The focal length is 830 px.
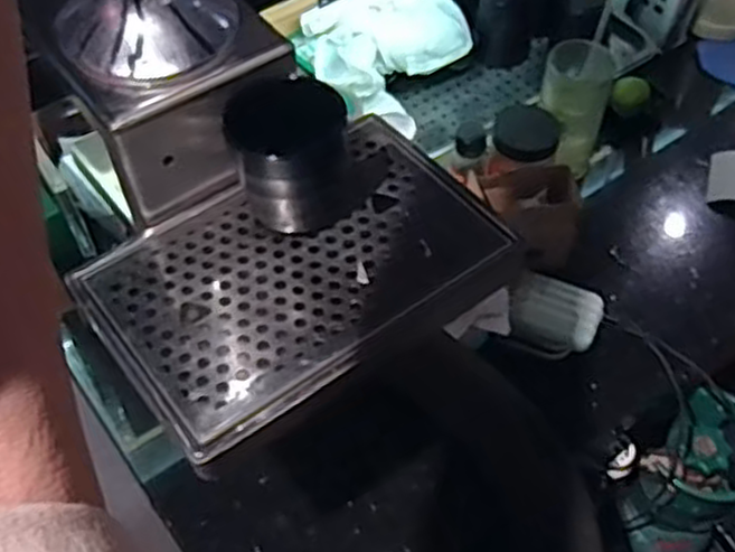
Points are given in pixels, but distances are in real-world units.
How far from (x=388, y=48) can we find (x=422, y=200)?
1.442 feet

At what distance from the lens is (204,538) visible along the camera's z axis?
0.681m

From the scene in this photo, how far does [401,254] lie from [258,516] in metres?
0.288

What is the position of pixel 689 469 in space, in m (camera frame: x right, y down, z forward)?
(0.346, 0.208, 0.882)

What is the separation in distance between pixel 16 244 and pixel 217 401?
0.342 m

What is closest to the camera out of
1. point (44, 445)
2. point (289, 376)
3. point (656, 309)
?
point (44, 445)

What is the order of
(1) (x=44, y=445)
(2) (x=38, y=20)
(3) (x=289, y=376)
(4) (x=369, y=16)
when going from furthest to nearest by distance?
(4) (x=369, y=16), (2) (x=38, y=20), (3) (x=289, y=376), (1) (x=44, y=445)

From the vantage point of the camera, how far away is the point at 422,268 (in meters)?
0.526

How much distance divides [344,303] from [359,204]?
0.084m

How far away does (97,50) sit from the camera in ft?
1.673

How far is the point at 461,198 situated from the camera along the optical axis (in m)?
0.561

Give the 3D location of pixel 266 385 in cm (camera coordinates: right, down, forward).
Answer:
(-5.8, 6.3, 47.6)

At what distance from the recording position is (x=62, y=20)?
0.532 m

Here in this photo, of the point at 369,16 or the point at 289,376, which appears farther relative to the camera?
the point at 369,16

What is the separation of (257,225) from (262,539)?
0.917 ft

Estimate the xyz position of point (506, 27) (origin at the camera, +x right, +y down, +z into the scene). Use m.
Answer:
(0.163, -0.292, 0.975)

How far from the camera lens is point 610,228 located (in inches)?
33.64

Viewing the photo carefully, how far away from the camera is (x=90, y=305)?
52.0 cm

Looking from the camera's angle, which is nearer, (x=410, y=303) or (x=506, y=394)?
(x=410, y=303)

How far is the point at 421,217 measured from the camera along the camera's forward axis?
0.548m

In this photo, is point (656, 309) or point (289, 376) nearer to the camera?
point (289, 376)

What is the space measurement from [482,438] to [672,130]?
723mm

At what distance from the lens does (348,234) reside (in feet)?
1.794
